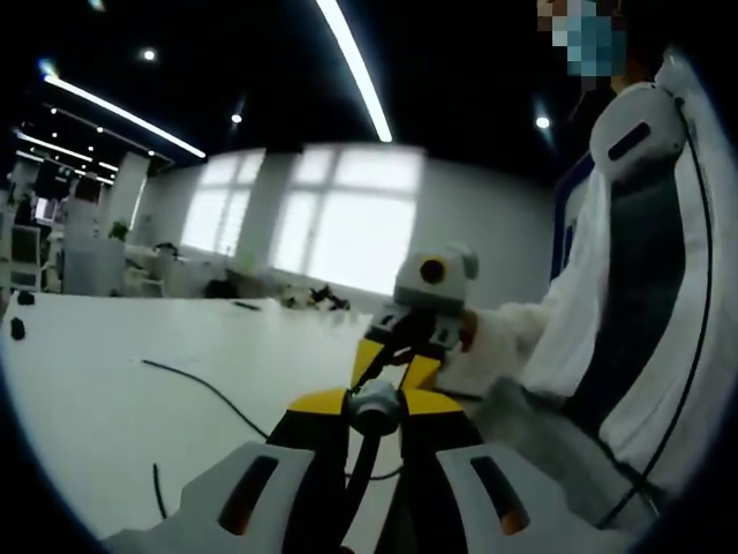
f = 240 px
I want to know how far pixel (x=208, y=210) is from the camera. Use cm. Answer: Close to 308.7 centimetres.
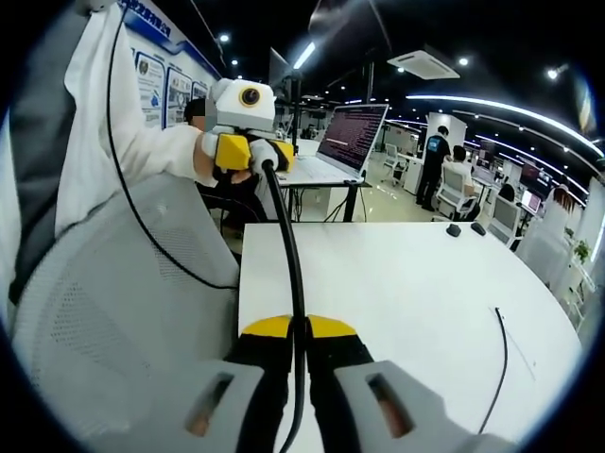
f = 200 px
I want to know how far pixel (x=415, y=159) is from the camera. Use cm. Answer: Close to 349.8 centimetres.
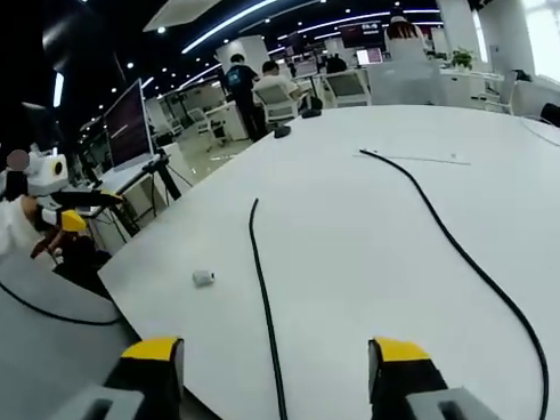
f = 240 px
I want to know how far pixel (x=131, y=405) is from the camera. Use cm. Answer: Close to 6.1 centimetres.
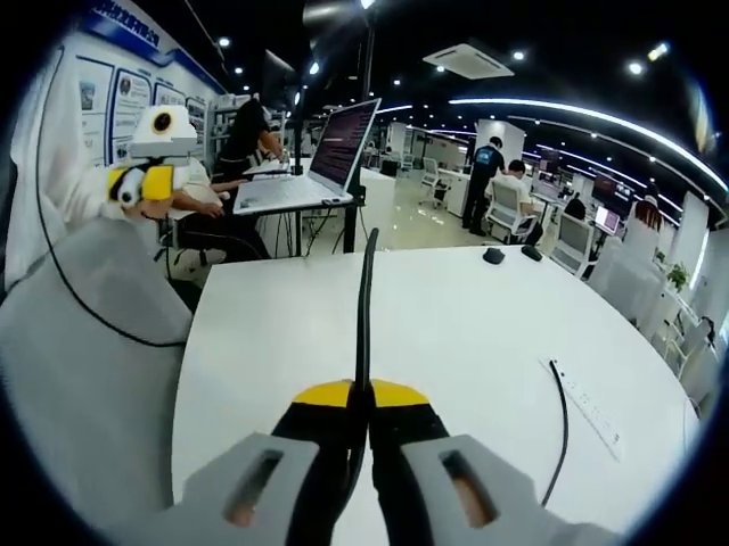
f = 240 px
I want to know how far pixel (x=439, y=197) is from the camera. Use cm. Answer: Close to 433.0 centimetres.
